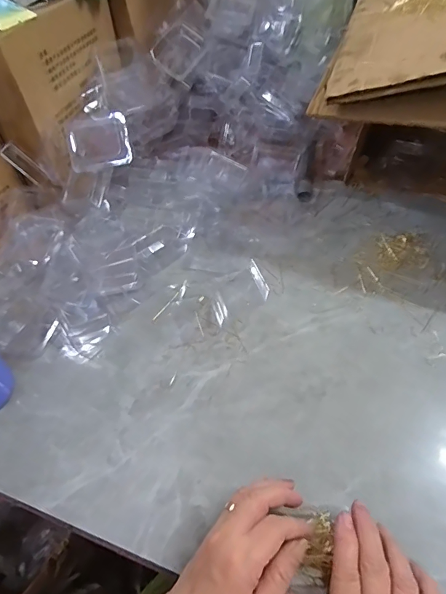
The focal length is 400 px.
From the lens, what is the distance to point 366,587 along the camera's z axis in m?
0.30

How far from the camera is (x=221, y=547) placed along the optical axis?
0.30 m

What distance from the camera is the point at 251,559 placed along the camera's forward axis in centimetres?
29.3

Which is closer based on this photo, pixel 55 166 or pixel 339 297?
pixel 339 297

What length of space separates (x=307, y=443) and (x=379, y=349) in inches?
5.62

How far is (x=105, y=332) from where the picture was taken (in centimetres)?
51.7

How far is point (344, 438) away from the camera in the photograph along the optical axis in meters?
0.41

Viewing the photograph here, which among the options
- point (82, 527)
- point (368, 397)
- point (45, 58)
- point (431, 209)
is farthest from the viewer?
point (431, 209)

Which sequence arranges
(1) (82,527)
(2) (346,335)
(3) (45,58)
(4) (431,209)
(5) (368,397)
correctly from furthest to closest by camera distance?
(4) (431,209), (3) (45,58), (2) (346,335), (5) (368,397), (1) (82,527)

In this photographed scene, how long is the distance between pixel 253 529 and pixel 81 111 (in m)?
0.64

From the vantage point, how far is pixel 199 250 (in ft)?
1.99

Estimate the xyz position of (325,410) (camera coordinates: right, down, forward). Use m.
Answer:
(0.108, 0.120, 0.431)

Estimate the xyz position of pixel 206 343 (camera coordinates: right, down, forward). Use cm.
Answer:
(-2.1, 5.7, 49.2)

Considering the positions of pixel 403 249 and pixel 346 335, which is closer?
pixel 346 335

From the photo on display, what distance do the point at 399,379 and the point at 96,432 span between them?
13.09 inches

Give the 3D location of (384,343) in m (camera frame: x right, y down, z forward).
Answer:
(0.187, 0.054, 0.475)

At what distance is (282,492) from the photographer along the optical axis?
13.19 inches

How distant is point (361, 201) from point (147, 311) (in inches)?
15.42

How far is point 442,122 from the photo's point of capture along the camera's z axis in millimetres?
453

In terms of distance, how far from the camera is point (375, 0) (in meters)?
0.59

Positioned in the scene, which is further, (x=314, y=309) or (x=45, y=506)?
(x=314, y=309)

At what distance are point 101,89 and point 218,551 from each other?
0.66 metres

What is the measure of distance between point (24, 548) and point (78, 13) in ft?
2.80
